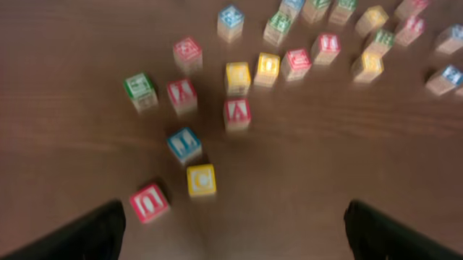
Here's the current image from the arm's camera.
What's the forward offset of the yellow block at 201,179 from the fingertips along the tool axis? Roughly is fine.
approx. 14 centimetres

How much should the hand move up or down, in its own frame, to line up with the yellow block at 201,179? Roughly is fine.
9 centimetres down

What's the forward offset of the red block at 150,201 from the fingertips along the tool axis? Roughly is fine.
approx. 12 centimetres

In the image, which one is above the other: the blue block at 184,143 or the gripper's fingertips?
the blue block at 184,143

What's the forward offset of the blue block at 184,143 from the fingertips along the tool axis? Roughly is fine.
approx. 17 centimetres

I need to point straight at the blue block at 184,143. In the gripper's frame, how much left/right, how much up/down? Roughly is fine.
6 centimetres to the left, 6 centimetres down

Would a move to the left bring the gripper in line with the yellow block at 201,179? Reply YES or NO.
YES

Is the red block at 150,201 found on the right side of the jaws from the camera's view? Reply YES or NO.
NO

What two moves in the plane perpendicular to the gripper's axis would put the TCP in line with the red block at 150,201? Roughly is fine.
9 centimetres to the left, 10 centimetres down

